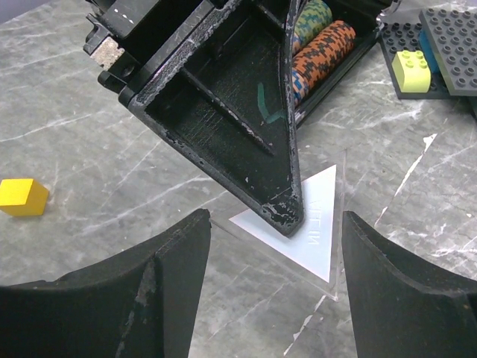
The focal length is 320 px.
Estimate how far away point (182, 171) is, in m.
0.317
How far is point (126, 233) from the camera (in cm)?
28.4
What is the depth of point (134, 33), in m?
0.110
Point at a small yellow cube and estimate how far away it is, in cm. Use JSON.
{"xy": [21, 194], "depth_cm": 26.9}
